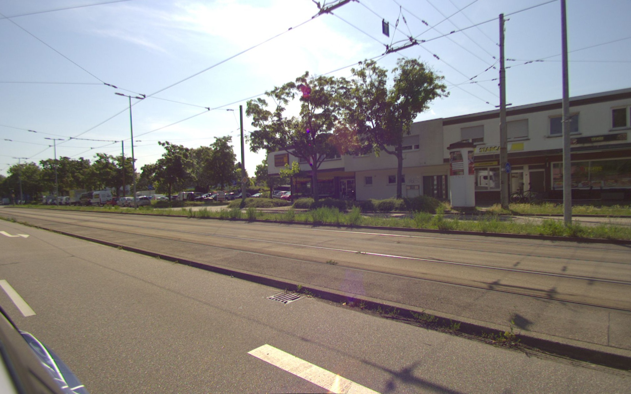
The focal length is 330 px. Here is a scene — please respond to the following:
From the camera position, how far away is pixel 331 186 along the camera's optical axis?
125ft

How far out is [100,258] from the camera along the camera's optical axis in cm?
861

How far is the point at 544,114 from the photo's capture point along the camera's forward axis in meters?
22.8

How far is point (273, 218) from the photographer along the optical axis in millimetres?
15955

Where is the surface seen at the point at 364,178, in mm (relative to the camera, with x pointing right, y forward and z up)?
(5795, 34876, 1837)

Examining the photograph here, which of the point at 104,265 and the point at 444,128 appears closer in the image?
the point at 104,265

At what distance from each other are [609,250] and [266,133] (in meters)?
22.2

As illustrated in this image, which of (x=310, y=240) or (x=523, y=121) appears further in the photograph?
(x=523, y=121)

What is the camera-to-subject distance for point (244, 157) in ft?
114

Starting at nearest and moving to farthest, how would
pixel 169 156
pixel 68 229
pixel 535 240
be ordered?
1. pixel 535 240
2. pixel 68 229
3. pixel 169 156

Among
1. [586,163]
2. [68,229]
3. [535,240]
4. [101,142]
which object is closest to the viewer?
[535,240]

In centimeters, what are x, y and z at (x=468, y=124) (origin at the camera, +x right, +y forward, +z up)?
(1250, 2605, 553)

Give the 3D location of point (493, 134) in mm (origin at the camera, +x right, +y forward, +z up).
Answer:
(13873, 24875, 4527)

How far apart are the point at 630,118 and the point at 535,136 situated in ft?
15.9

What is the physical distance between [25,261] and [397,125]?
72.5ft

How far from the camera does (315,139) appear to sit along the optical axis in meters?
29.3

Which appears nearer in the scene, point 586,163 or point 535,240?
point 535,240

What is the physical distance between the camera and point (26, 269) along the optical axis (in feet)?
23.7

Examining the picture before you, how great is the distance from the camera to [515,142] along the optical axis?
23943mm

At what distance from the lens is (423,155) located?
93.1 ft

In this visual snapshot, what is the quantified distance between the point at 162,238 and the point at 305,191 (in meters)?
31.6

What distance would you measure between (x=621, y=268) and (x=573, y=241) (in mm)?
2853

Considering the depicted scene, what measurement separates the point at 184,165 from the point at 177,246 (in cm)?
3717
